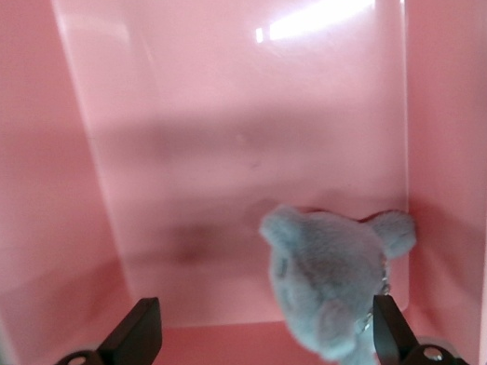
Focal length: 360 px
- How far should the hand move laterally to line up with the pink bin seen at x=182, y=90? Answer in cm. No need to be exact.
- I'd say 6 cm left.
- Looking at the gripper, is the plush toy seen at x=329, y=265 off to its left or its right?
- It's right for the plush toy seen at x=329, y=265.
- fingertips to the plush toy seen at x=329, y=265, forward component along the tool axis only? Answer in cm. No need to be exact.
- 3 cm from the fingertips.
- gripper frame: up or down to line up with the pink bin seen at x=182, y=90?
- Move up.
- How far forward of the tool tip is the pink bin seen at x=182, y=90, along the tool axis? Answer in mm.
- 85 mm from the fingertips.
